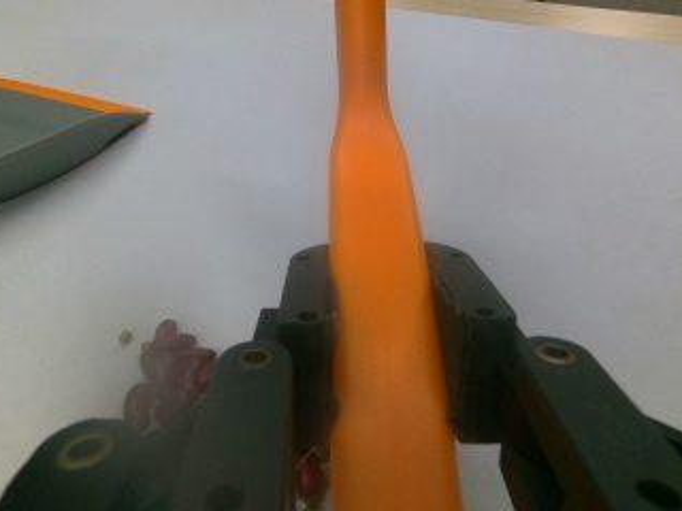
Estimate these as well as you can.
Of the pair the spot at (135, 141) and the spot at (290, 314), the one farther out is the spot at (135, 141).
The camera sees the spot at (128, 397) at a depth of 15.6 cm.
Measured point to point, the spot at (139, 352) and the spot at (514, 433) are 13.9 cm apart.
